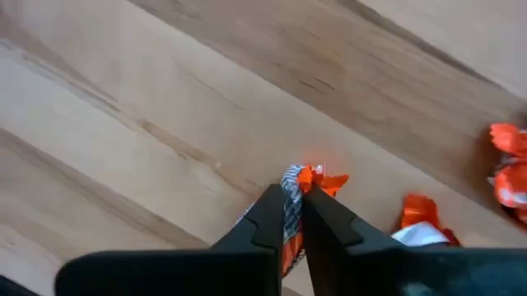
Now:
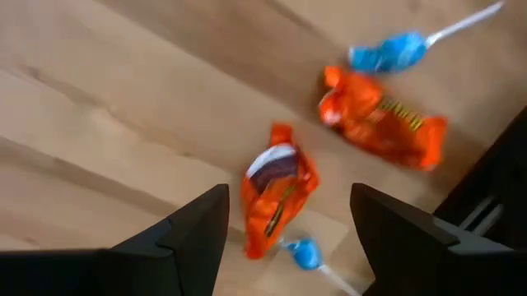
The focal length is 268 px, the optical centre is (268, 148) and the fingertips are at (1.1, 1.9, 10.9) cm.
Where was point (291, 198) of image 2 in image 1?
out of view
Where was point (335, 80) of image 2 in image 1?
[510, 140]
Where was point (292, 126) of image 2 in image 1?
[435, 200]
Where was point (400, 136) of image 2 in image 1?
out of view
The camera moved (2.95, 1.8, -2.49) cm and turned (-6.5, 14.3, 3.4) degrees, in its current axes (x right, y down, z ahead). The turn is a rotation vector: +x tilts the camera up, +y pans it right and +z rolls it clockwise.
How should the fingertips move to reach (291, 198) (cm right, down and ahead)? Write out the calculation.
In image 1: out of view, so can't triangulate
Depth by eye ≈ 14.7 cm
Right of the camera = (x - centre x) * depth / focal length = (291 - 268) * 14.7 / 268 = 1.3 cm
Down from the camera = (y - centre y) * depth / focal length = (198 - 148) * 14.7 / 268 = 2.7 cm
Offset = (right, down, depth) - fingertips = (1.3, 2.7, 14.7) - (1.1, 1.9, 10.9) = (0.2, 0.8, 3.8) cm
Would the fingertips close on that exact spot? no
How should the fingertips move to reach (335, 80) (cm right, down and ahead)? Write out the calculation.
In image 1: (510, 140)
Lens distortion: small
Without the rotation = (510, 140) rotated by (6.5, -14.3, -3.4) degrees = (410, 103)
Shift in x = 410 - 335 = 75 px
Pixels from centre = 410 - 268 = 142 px
Depth = (focal length * move right - pixels from centre * move ahead) / shift = (268 * 2.95 - 142 * (-2.49)) / 75 = (790.6 - (-353.58)) / 75 = 1144.18 / 75 = 15.3 cm
Right of the camera = (x - centre x) * depth / focal length = (335 - 268) * 15.3 / 268 = 3.8 cm
Down from the camera = (y - centre y) * depth / focal length = (80 - 148) * 15.3 / 268 = -3.9 cm
Offset = (right, down, depth) - fingertips = (3.8, -3.9, 15.3) - (1.1, 1.9, 10.9) = (2.7, -5.8, 4.4) cm
Would the fingertips close on that exact spot? no
